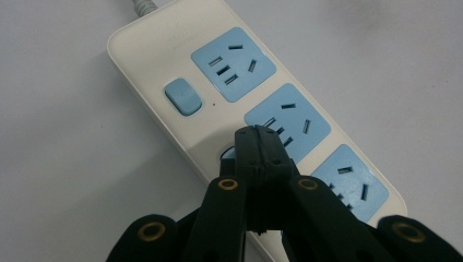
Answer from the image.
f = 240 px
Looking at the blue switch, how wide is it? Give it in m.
0.012m

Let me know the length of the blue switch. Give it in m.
0.018m

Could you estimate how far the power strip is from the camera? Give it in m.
0.117m

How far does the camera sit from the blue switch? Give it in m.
0.112m

